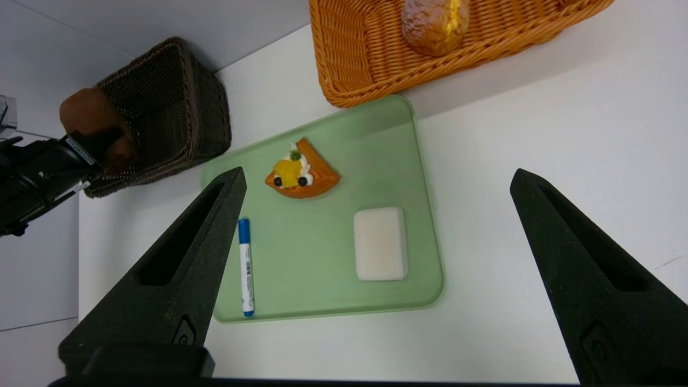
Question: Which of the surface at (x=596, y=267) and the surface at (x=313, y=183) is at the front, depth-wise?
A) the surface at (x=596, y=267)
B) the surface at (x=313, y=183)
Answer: A

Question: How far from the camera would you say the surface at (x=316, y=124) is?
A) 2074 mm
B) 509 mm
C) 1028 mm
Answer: B

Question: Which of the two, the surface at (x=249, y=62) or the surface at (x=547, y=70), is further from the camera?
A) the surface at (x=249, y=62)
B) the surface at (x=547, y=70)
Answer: A

